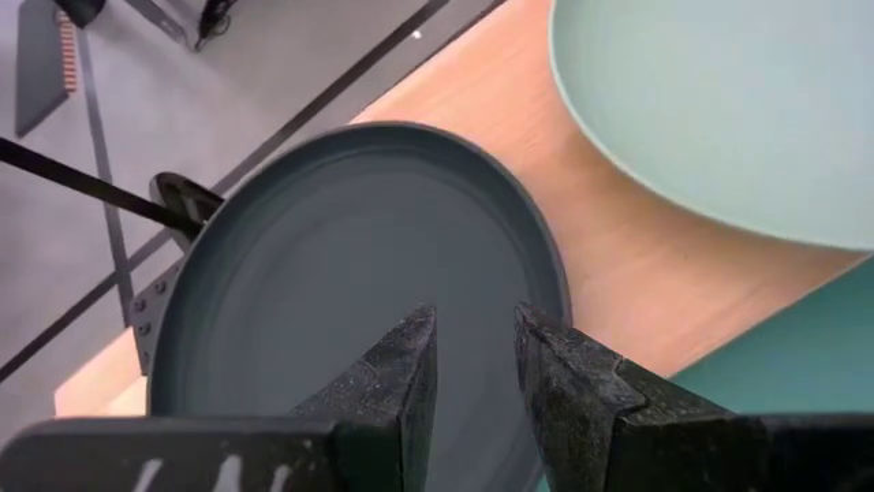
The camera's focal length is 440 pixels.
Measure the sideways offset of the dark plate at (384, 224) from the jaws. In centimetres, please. 3.9 centimetres to the left
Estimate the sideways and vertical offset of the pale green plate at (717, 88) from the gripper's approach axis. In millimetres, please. 107 millimetres to the right and 56 millimetres up
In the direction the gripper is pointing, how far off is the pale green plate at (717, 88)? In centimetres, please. Approx. 10.3 centimetres
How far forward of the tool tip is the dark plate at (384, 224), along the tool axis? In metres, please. Approx. 0.120 metres
